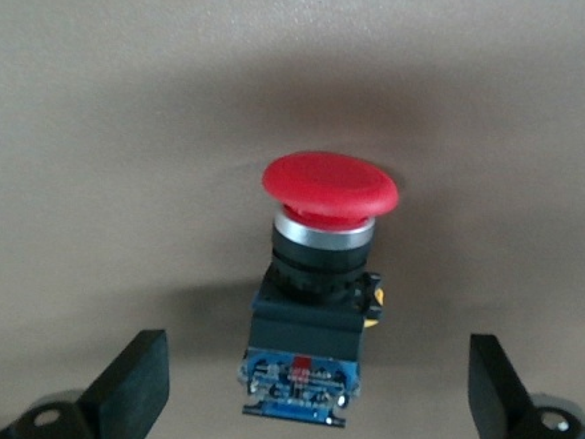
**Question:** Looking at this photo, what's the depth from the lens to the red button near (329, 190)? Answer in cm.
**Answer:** From the lens, the red button near (329, 190) is about 14.5 cm away.

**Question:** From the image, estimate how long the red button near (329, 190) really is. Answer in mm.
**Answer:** Measured along its longest side, the red button near (329, 190) is about 38 mm.

